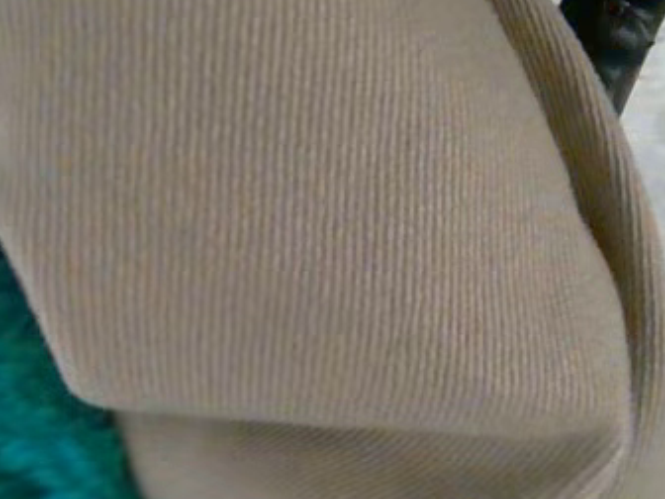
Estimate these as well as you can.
Range to the point at (648, 149)?
A. 96.6 cm
B. 12.6 cm
C. 24.8 cm
D. 48.9 cm
Answer: D
What's the range from the camera to the point at (228, 165)?
A. 3.0 cm
B. 6.0 cm
C. 1.5 cm
Answer: B
How far away from the viewer does the point at (388, 208) sit?
A. 16.7 cm
B. 6.1 cm
C. 3.7 cm
D. 10.1 cm
Answer: B
